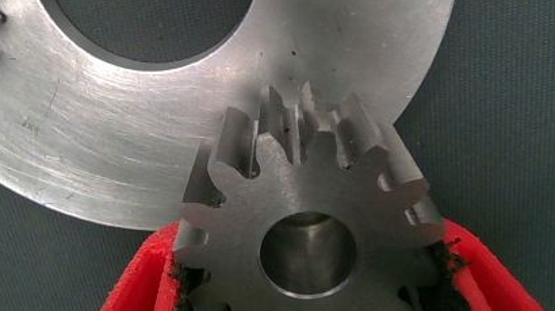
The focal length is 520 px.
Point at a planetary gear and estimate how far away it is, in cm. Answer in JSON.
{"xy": [310, 222], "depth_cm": 8.8}
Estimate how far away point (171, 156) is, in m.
0.13
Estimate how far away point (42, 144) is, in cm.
12.9
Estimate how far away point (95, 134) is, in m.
0.13
